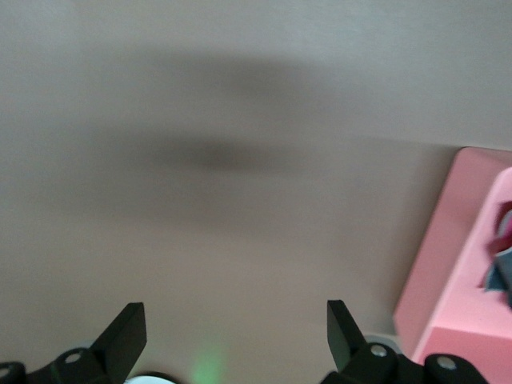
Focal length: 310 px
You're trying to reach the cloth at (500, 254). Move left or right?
Right
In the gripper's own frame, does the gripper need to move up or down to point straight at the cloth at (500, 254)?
Down
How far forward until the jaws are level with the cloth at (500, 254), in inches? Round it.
Approximately 9 inches
